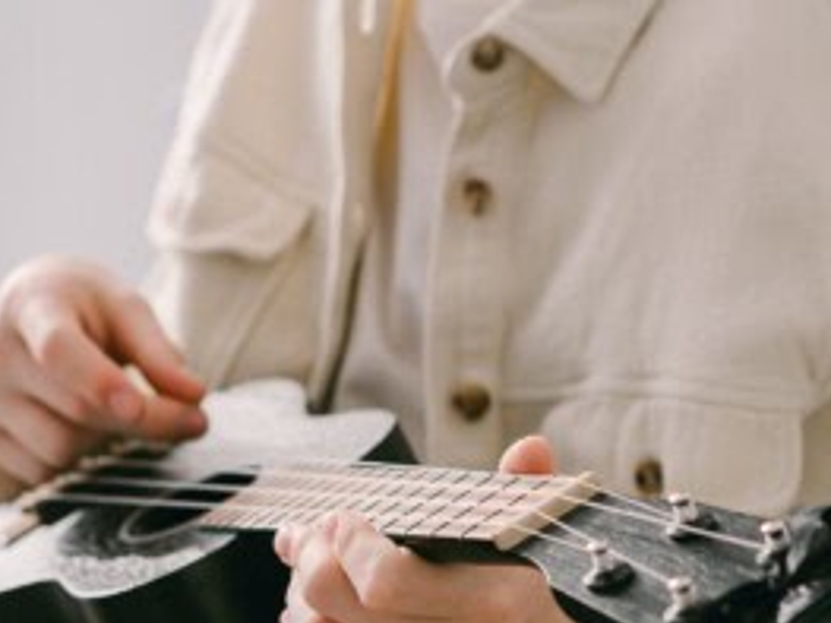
Operator: Can you estimate how far the ukulele neck at (409, 501) is from point (52, 349)? I need it in feet. A rough figure will do.
Robot: 1
Operator: I'd like the distance from the camera to the ukulele. I need it in feet. A rough figure will do.
Robot: 5
Operator: Is the ukulele neck less than 4 feet from the camera? Write 1 for yes and 0 for no.
Robot: 0
